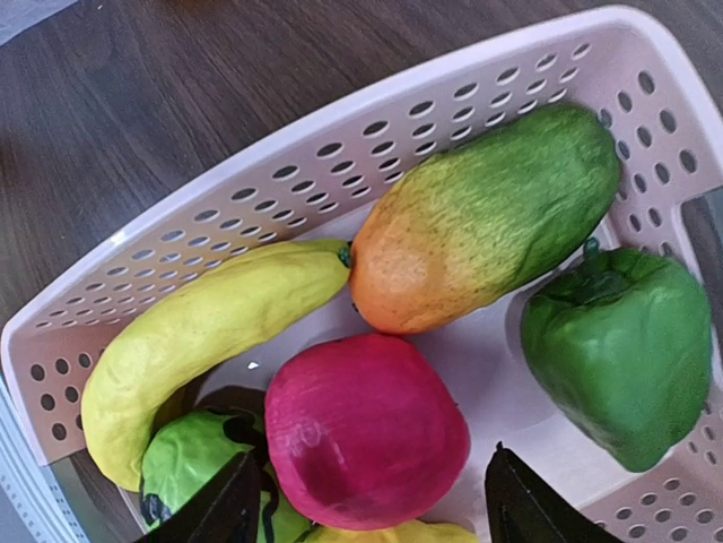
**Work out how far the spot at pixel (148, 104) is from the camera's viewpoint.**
Around 19.9 cm.

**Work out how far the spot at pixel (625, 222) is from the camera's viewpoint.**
Around 14.0 cm.

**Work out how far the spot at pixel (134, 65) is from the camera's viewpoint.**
Around 20.3 cm.

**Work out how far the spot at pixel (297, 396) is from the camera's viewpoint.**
Around 11.4 cm.

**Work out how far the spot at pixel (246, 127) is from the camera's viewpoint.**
Around 18.8 cm.

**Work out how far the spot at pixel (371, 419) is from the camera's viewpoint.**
Around 10.7 cm.

